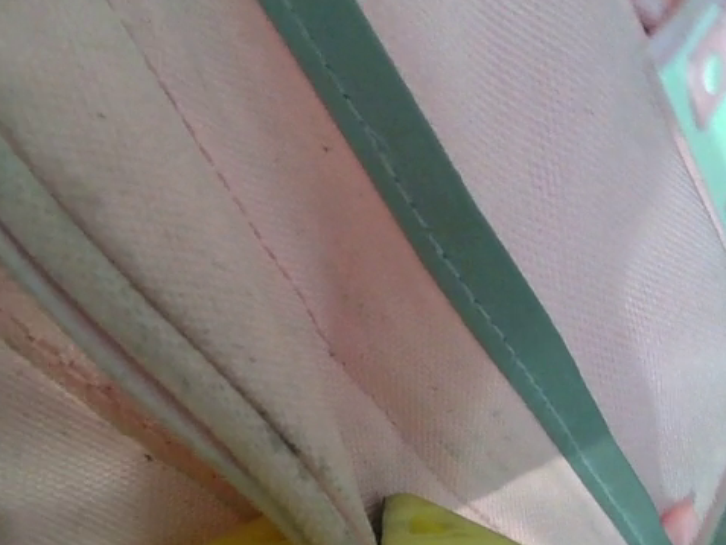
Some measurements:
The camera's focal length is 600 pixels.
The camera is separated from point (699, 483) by 6 in.
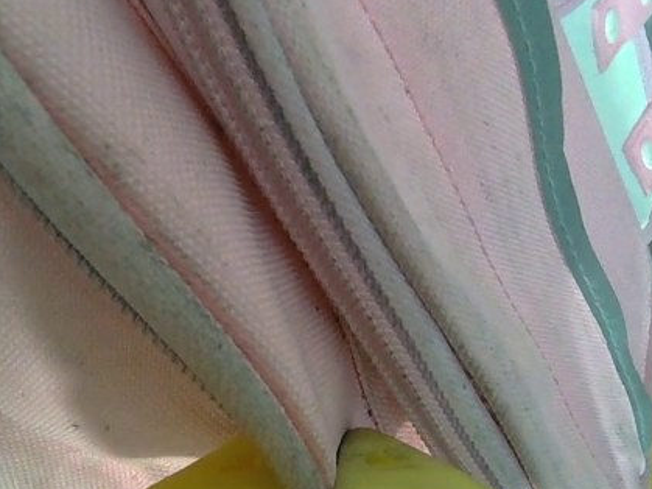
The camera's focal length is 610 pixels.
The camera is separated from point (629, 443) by 5 in.
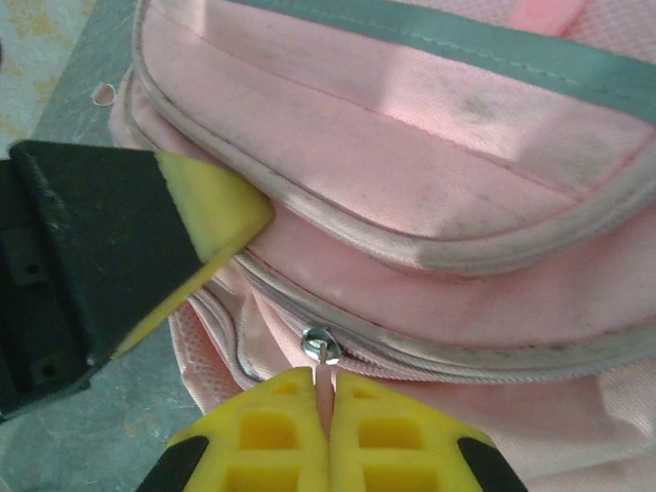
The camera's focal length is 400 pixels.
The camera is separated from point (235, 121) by 5 in.
